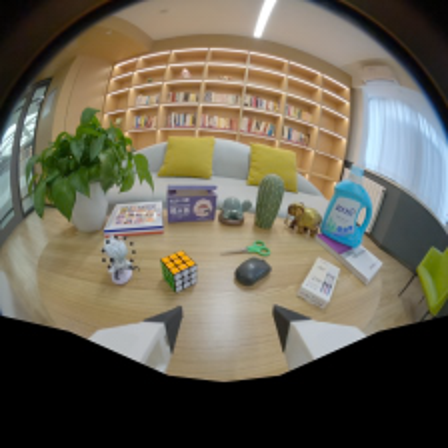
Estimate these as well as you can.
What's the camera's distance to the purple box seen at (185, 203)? About 21.0 inches.
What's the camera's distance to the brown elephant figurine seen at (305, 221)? About 21.7 inches.
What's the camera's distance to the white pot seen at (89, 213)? About 15.4 inches.
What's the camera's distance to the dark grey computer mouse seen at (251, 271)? About 14.0 inches.
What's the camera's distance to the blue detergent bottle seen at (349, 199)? About 18.0 inches.
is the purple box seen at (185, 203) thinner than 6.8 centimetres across no
